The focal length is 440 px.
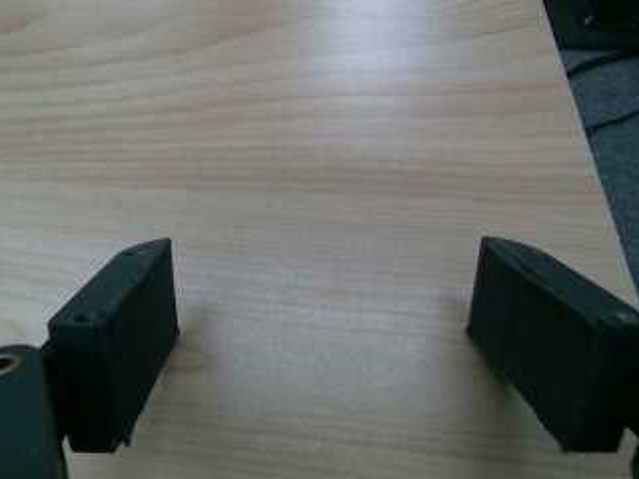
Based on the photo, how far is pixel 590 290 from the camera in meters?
0.072

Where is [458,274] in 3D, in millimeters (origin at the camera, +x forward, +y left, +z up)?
(115, -35, -9)

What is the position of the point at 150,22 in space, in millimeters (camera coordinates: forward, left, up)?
(167, 67, 86)

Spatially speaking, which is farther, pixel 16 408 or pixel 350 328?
pixel 350 328

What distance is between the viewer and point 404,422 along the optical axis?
0.316ft

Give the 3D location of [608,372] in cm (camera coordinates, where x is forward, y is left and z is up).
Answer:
(6.6, -4.2, -1.9)

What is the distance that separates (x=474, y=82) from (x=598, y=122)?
44.49 inches

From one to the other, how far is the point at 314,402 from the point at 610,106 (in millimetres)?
1276

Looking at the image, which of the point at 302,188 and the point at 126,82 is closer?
the point at 302,188

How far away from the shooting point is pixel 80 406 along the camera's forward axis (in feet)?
0.204

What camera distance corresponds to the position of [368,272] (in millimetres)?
114

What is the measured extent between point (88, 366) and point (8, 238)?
0.082 m

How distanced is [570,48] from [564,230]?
4.391 ft

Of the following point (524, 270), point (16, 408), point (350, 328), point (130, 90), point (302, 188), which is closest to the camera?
point (16, 408)

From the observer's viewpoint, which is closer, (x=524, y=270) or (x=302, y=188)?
(x=524, y=270)

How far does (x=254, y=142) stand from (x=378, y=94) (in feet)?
0.149

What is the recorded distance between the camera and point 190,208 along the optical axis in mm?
124

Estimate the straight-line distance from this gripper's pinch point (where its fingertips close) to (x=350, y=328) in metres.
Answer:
0.018

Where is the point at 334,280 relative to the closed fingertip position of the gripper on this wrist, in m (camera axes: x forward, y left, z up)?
(0.000, -0.003, -0.004)

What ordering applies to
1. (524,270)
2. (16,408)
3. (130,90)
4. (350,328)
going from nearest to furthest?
(16,408)
(524,270)
(350,328)
(130,90)

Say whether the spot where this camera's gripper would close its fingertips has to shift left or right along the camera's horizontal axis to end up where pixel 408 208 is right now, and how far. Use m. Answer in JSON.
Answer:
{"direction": "right", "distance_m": 0.024}

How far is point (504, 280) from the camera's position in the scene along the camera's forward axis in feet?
0.270

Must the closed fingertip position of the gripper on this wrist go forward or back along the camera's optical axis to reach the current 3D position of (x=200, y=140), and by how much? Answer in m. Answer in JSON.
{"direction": "forward", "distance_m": 0.024}

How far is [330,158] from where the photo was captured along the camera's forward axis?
133 mm

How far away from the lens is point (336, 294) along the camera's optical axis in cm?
11.1

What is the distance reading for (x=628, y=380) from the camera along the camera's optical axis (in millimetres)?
67

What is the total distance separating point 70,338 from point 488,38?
6.53 inches
